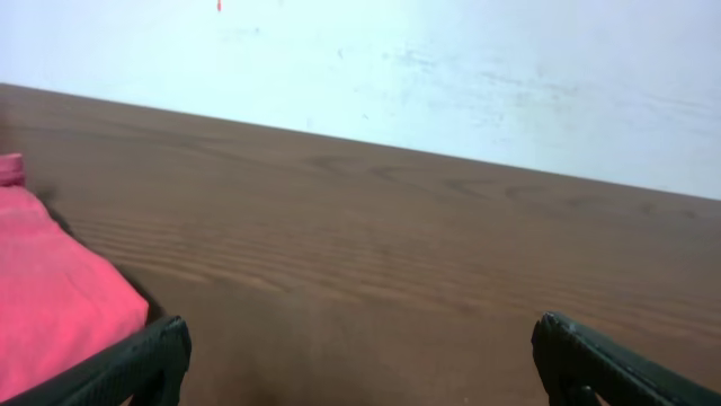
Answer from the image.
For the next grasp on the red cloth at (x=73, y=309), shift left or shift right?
Left

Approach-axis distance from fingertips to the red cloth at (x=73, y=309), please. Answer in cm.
About 9.3 centimetres

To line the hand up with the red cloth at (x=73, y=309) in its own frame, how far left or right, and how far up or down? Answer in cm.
17.0 centimetres to the left / 7.7 centimetres down

